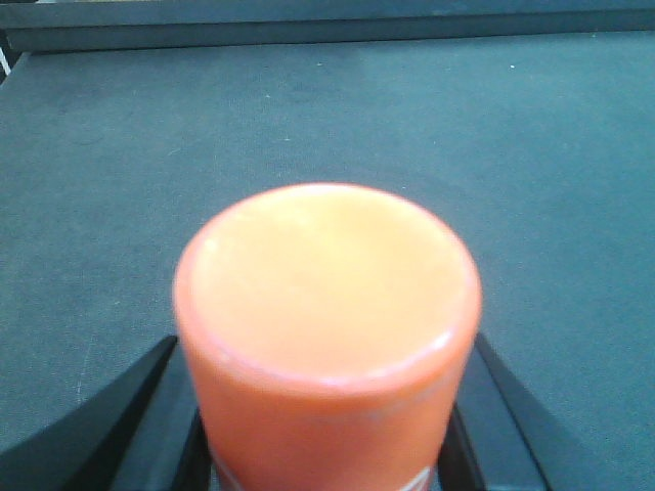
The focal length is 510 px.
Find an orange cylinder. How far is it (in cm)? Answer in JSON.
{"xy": [329, 308], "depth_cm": 7.4}
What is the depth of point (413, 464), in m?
0.079
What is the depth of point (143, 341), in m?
0.427
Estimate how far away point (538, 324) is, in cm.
44.3
